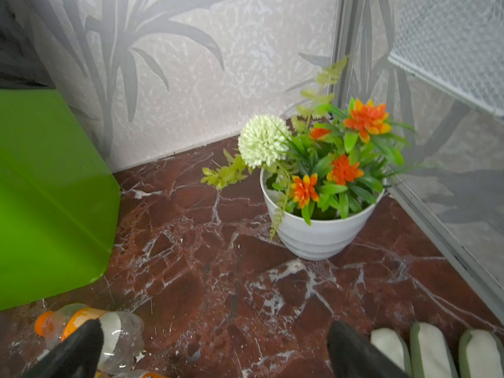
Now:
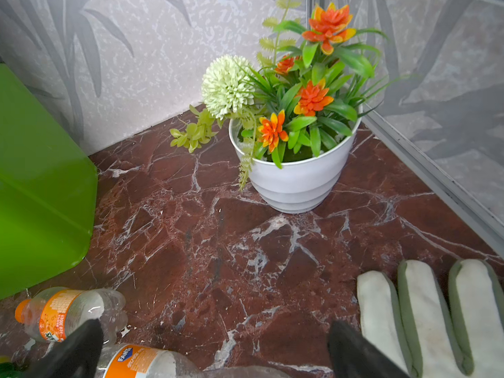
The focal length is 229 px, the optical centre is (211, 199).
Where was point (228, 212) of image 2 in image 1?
[247, 249]
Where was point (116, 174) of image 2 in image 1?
[138, 195]
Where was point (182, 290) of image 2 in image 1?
[199, 321]
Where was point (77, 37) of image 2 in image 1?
[121, 69]
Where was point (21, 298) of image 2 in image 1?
[38, 308]
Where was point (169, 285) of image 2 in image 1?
[186, 315]
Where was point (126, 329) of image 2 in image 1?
[141, 354]
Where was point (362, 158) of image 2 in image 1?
[377, 215]
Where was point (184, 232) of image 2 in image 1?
[203, 263]
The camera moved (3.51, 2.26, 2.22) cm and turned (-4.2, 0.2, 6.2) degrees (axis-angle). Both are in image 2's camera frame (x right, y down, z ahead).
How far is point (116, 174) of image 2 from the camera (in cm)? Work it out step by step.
In image 1: (138, 195)
Lens distortion: small
With the camera's turn undone = (138, 195) rotated by (4.2, -0.2, -6.2) degrees = (136, 186)
Parallax in x = 136 - 116 = 20 px
Pixels from centre = 136 - 211 = -75 px
Depth = (focal length · move right - pixels from centre · move ahead) / parallax = (229 · 3.51 - (-75) · 2.22) / 20 = (803.79 - (-166.5)) / 20 = 970.29 / 20 = 48.5 cm
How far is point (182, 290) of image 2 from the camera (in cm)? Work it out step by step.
In image 1: (199, 321)
Lens distortion: small, but non-square pixels can throw off triangulation
Depth by eye ≈ 29.7 cm
